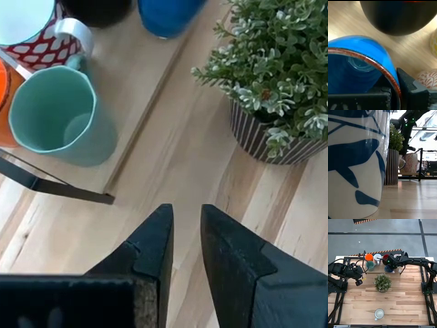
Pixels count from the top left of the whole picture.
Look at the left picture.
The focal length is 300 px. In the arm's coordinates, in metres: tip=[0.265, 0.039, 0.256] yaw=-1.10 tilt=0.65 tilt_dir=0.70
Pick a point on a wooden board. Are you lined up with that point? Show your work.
Wooden board: pixel (143, 100)
Spot straight below the gripper: (209, 241)
Error right in the image ≈ -0.074 m
Error up in the image ≈ 0.171 m
Image right, in the arm's axes = (cos(yaw), sin(yaw)) = (cos(-1.10), sin(-1.10)) = (0.454, -0.891)
Image up, in the arm's axes = (-sin(yaw), cos(yaw)) = (0.891, 0.454)
Move = error right * image right + error up * image up = -0.074 * (0.454, -0.891) + 0.171 * (0.891, 0.454) = (0.119, 0.144) m
Goal = tip + move = (0.265, 0.039) + (0.119, 0.144) = (0.384, 0.183) m
Length of the move = sqrt(0.119^2 + 0.144^2) = 0.187 m
Lined up (within 0.02 m)? 0.187 >= 0.02, so no
